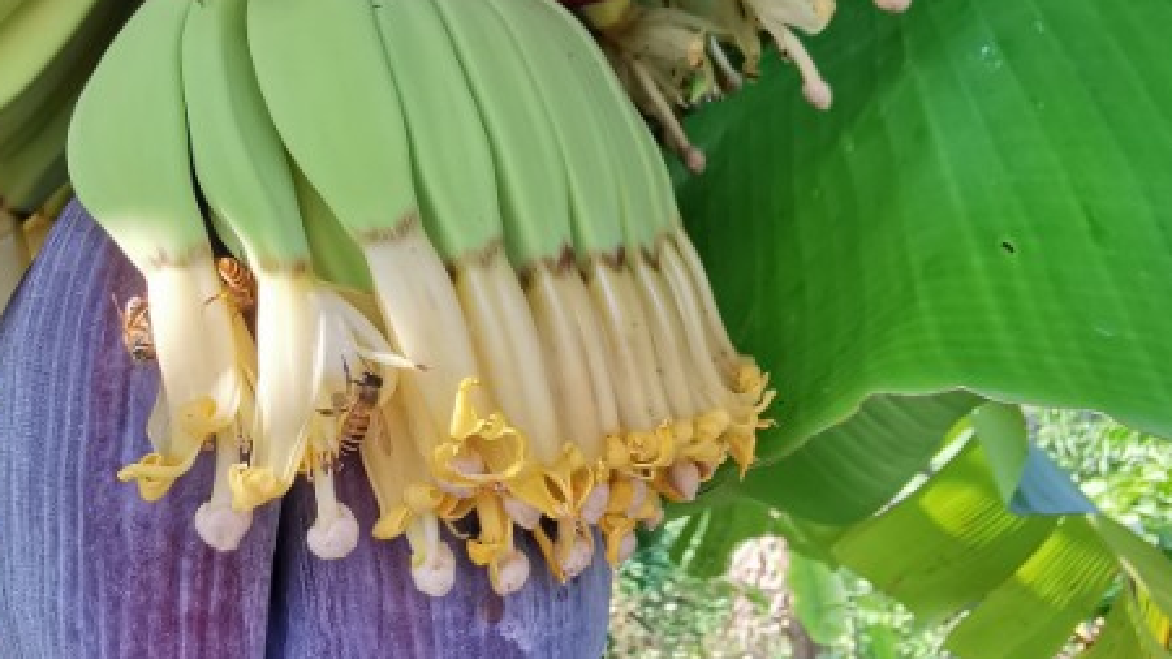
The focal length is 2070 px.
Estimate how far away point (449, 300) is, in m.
0.372
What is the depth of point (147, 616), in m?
0.372
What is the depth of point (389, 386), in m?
0.363
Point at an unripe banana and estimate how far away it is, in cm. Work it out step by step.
Pixel: (167, 253)
Endpoints: (134, 14), (217, 548)
Apparent size = sqrt((217 - 134)**2 + (548 - 14)**2) = 540 px
Real size ~ 9.7 cm
Distance from the camera = focal length * real size / apparent size = 2070 * 9.7 / 540 = 37.2 cm
